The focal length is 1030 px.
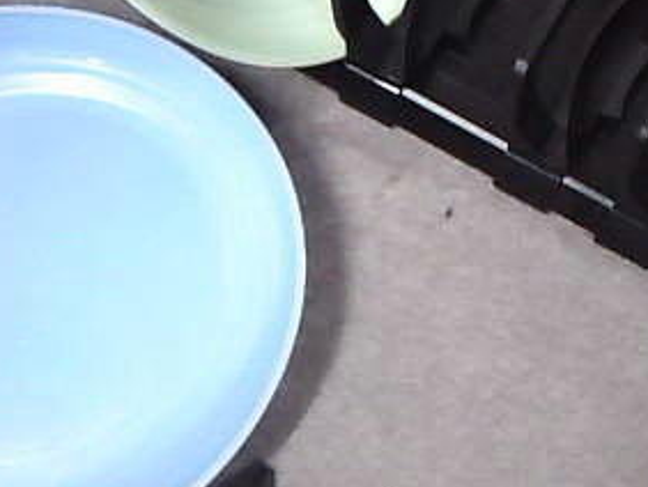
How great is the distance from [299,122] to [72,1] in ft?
0.336

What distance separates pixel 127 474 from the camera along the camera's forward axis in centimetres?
35.0

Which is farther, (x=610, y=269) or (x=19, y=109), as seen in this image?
(x=19, y=109)

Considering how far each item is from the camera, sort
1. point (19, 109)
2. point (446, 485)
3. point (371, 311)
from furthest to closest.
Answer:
point (19, 109)
point (371, 311)
point (446, 485)

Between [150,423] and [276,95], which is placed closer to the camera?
[150,423]

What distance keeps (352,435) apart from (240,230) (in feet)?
0.272

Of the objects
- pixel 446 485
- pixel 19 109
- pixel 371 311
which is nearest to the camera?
pixel 446 485

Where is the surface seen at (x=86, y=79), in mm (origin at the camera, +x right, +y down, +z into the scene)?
(-86, -60, 397)

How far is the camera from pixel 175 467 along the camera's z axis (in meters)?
0.344

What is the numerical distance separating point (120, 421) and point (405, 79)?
6.09 inches

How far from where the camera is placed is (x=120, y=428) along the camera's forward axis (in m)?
0.359

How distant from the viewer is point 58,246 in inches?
15.07

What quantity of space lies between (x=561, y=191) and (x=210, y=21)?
135 mm

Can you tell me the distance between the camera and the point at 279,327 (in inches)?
13.88

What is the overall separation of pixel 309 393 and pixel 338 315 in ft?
0.098

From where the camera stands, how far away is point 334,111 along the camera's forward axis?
401mm

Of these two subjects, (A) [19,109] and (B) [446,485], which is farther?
(A) [19,109]

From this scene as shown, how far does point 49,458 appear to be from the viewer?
0.357m

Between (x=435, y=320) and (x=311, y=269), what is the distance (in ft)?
0.160

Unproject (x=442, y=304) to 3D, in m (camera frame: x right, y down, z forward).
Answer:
(0.042, 0.022, 0.372)

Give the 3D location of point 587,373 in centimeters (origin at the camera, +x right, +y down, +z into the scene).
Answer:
(9.3, 4.6, 36.0)

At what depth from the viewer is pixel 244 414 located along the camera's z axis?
1.117 ft

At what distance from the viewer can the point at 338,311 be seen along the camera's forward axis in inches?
14.75
